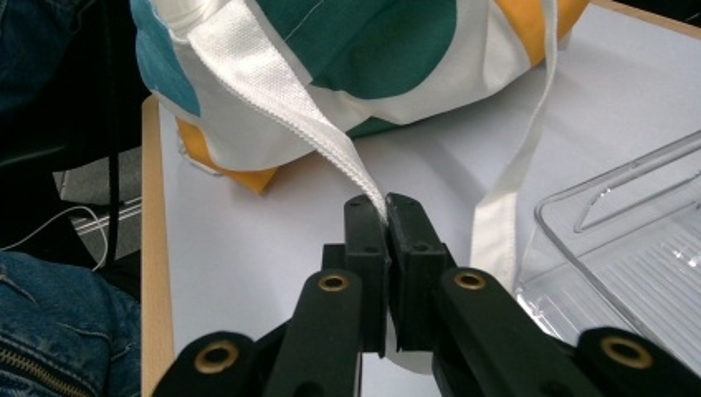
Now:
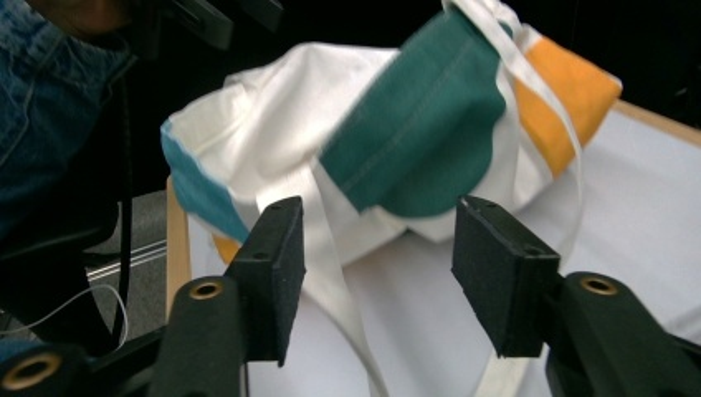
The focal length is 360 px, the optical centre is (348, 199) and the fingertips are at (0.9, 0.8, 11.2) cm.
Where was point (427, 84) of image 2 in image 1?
out of view
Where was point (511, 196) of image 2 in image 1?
[481, 78]
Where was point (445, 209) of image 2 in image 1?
[410, 88]
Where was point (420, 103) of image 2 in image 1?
out of view
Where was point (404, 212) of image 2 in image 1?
[367, 94]
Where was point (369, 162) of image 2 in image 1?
[311, 7]
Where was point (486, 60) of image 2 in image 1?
out of view
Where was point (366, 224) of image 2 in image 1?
[326, 99]
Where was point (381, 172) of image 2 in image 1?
[327, 22]
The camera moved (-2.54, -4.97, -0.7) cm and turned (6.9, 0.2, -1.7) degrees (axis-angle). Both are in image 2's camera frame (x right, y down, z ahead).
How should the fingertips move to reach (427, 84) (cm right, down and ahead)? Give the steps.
In image 1: out of view, so can't triangulate
Depth: about 18.7 cm
Right of the camera = (x - centre x) * depth / focal length = (427 - 348) * 18.7 / 360 = 4.1 cm
Down from the camera = (y - centre y) * depth / focal length = (84 - 199) * 18.7 / 360 = -6.0 cm
From the fingertips = (right, down, depth) - fingertips = (4.1, -6.0, 18.7) - (0.9, 0.8, 11.2) = (3.2, -6.8, 7.5) cm
If I closed now, would that point be between the fingertips? no
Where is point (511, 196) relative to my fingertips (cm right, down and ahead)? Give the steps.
In image 1: (481, 78)
Lens distortion: small
With the camera's turn undone = (481, 78) rotated by (-6.9, -0.2, 1.7) degrees = (478, 128)
Disparity in y = 128 - 196 = -68 px
Pixels from centre = 128 - 199 = -71 px
Depth = (focal length * move down - pixels from centre * move ahead) / disparity = (360 * (-4.97) - (-71) * (-0.7)) / (-68) = (-1789.2 - 49.7) / (-68) = -1838.9 / (-68) = 27.0 cm
Right of the camera = (x - centre x) * depth / focal length = (511 - 348) * 27.0 / 360 = 12.2 cm
Down from the camera = (y - centre y) * depth / focal length = (196 - 199) * 27.0 / 360 = -0.2 cm
From the fingertips = (right, down, depth) - fingertips = (12.2, -0.2, 27.0) - (0.9, 0.8, 11.2) = (11.3, -1.0, 15.8) cm
If I closed now, would that point be between the fingertips? no
